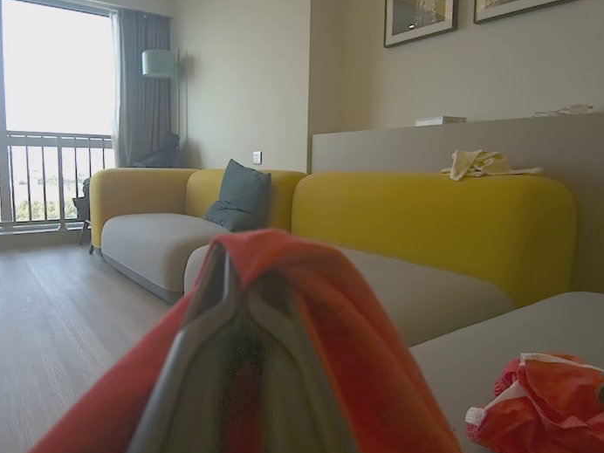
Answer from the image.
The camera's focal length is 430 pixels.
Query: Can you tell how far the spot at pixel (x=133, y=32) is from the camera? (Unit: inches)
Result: 121.4 in
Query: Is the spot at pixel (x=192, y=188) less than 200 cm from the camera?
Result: No
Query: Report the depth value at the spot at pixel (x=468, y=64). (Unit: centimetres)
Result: 181.2 cm
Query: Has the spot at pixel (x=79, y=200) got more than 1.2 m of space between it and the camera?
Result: Yes
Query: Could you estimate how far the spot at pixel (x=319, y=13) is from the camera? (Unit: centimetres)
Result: 216.6 cm
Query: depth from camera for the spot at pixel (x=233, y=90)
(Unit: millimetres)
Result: 2682 mm
